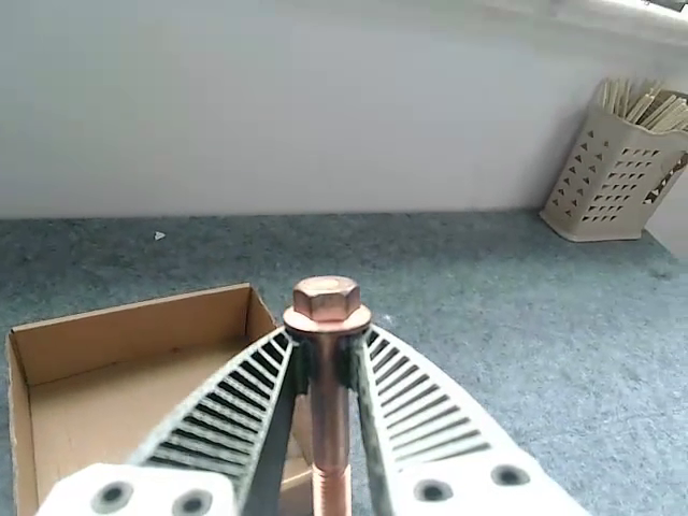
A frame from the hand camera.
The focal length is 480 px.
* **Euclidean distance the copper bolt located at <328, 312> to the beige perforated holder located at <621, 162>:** 56.4 cm.
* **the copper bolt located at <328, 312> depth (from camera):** 12.0 cm.
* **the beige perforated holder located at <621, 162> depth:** 56.3 cm.
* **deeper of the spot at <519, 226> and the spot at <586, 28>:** The spot at <519, 226>.
